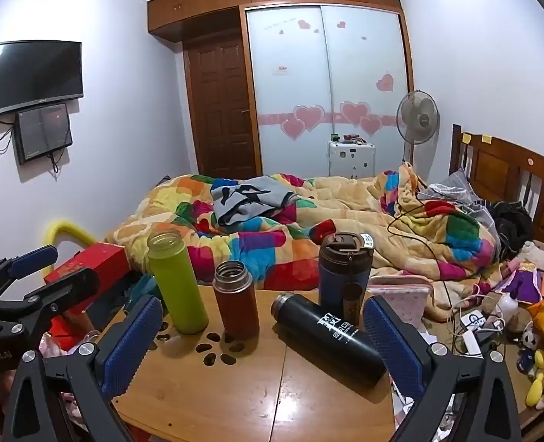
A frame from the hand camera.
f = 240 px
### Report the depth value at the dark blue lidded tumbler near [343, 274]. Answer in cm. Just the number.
31.7

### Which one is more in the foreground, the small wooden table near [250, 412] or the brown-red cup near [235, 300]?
small wooden table

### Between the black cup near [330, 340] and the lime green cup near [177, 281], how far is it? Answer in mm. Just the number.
236

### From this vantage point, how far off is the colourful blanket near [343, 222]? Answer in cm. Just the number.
73.9

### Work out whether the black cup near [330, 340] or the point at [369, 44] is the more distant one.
point at [369, 44]

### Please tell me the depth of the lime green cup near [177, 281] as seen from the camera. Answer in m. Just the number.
0.329

